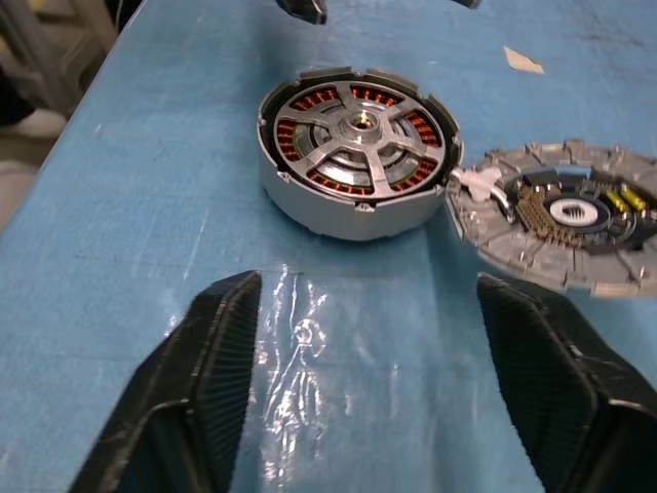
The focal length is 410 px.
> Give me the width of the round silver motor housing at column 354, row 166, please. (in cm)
8.9
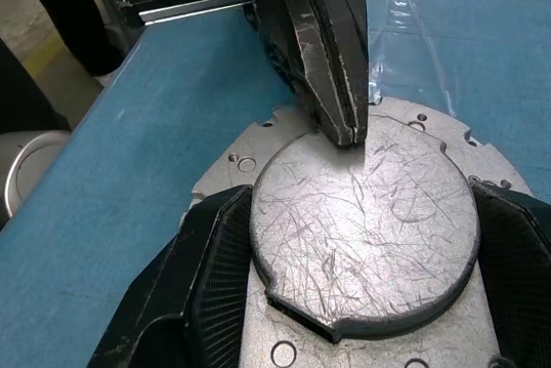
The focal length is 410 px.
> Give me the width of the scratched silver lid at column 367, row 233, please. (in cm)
5.0
